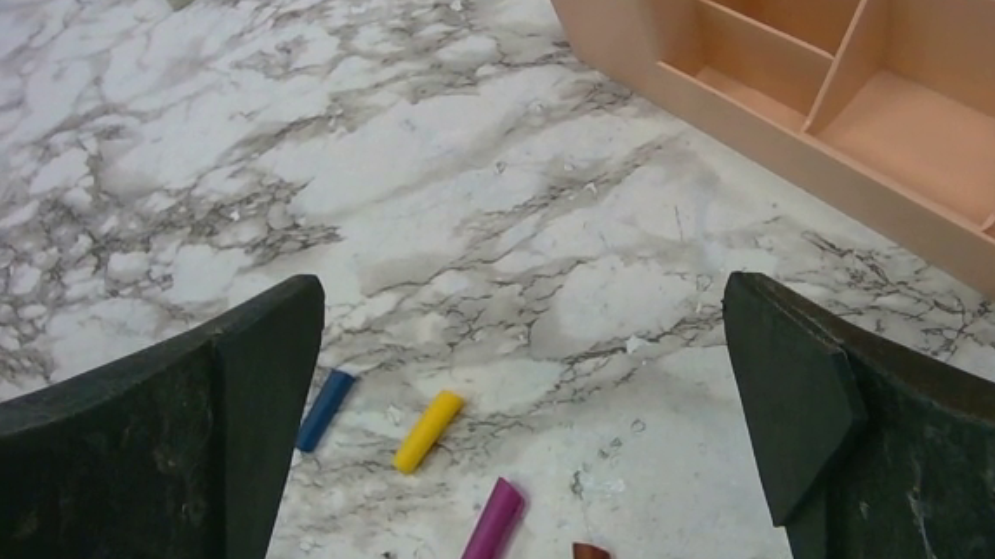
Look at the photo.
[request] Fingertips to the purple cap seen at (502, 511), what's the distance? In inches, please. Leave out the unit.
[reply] 6.9
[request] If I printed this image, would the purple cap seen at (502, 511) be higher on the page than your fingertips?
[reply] no
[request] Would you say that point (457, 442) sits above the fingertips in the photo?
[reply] no
